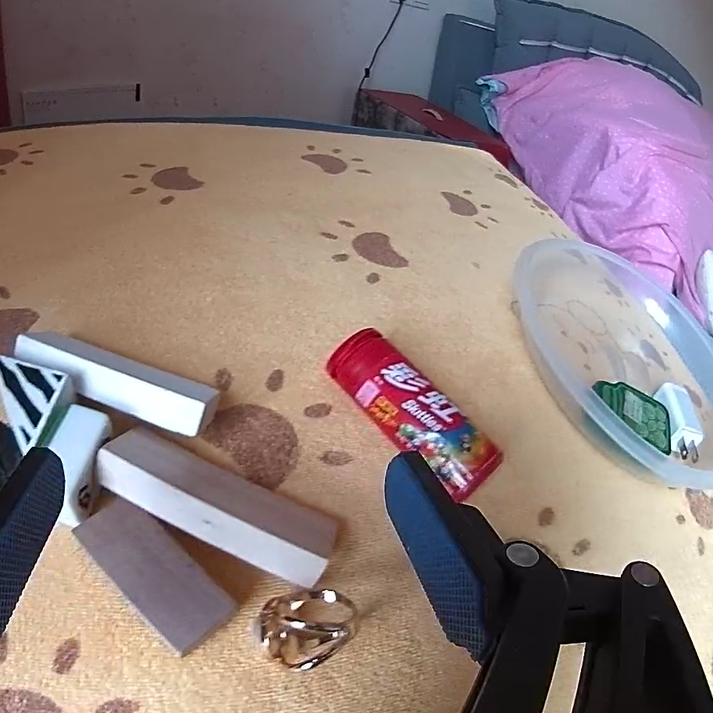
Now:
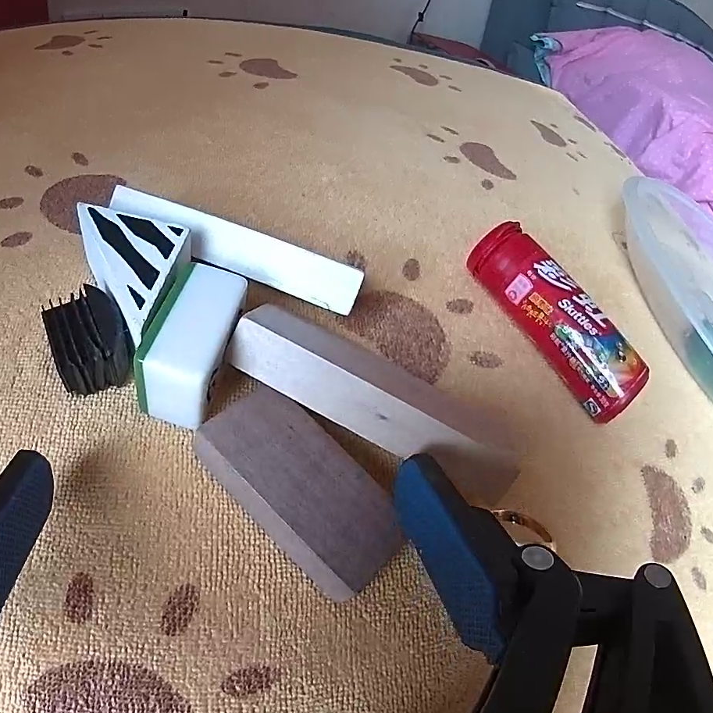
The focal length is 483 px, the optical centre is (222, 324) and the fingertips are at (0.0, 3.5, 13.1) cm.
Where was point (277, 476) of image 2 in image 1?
[124, 566]
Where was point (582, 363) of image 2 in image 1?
[425, 457]
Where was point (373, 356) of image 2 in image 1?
[220, 468]
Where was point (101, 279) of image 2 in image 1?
[6, 416]
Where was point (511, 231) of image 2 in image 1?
[366, 338]
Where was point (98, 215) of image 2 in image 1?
[2, 364]
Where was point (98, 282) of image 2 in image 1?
[4, 417]
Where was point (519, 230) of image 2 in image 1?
[376, 335]
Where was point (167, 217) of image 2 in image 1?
[54, 364]
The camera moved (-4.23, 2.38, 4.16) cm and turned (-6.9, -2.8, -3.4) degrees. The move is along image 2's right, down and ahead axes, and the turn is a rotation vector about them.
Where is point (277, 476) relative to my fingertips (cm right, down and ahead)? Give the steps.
Match in image 1: (124, 566)
Lens distortion: too large to triangulate
Depth by eye ≈ 11.5 cm
Right of the camera ≈ 1.4 cm
Down from the camera ≈ 3.8 cm
Offset = (right, down, depth) − fingertips = (1.4, 3.8, 11.5) − (0.0, 3.5, 13.1) = (1.4, 0.3, -1.6) cm
Between the fingers? yes
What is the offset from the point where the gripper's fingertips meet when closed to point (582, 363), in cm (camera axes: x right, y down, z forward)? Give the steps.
Match in image 1: (425, 457)
Lens distortion: too large to triangulate
Depth by eye ≈ 14.1 cm
Right of the camera ≈ 13.2 cm
Down from the camera ≈ 1.4 cm
Offset = (right, down, depth) − fingertips = (13.2, 1.4, 14.1) − (0.0, 3.5, 13.1) = (13.2, -2.1, 1.0) cm
Between the fingers? no
